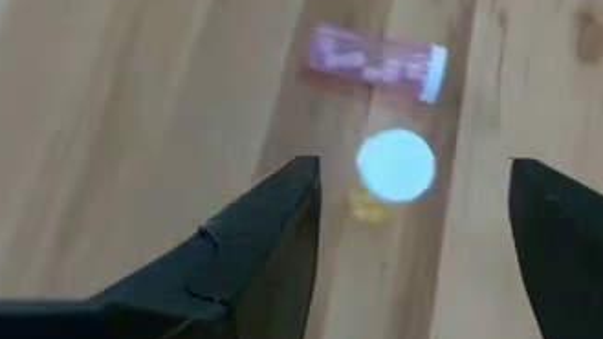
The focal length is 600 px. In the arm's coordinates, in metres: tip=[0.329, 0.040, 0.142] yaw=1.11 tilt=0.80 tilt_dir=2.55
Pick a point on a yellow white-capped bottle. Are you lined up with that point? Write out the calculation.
Yellow white-capped bottle: pixel (394, 167)
Where the gripper would land if lowered straight down: (348, 287)
Offset right in the image ≈ 0.010 m
Offset up in the image ≈ 0.034 m
Image right, in the arm's axes = (cos(yaw), sin(yaw)) = (cos(1.11), sin(1.11)) = (0.445, 0.896)
Image up, in the arm's axes = (-sin(yaw), cos(yaw)) = (-0.896, 0.445)
Move = offset right × image right + offset up × image up = 0.010 × (0.445, 0.896) + 0.034 × (-0.896, 0.445) = (-0.026, 0.024) m
Target = tip + move = (0.329, 0.040) + (-0.026, 0.024) = (0.303, 0.064) m
Length of the move = √((-0.026)² + 0.024²) = 0.035 m
Lined up (within 0.02 m)? 0.035 ≥ 0.02, so no
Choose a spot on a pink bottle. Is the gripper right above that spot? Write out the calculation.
Pink bottle: pixel (372, 61)
Where the gripper would land if lowered straight down: (348, 287)
Offset right in the image ≈ 0.009 m
Offset up in the image ≈ 0.105 m
Image right, in the arm's axes = (cos(yaw), sin(yaw)) = (cos(1.11), sin(1.11)) = (0.445, 0.896)
Image up, in the arm's axes = (-sin(yaw), cos(yaw)) = (-0.896, 0.445)
Move = offset right × image right + offset up × image up = 0.009 × (0.445, 0.896) + 0.105 × (-0.896, 0.445) = (-0.090, 0.055) m
Target = tip + move = (0.329, 0.040) + (-0.090, 0.055) = (0.239, 0.095) m
Length of the move = √((-0.090)² + 0.055²) = 0.105 m
Lined up (within 0.02 m)? 0.105 ≥ 0.02, so no
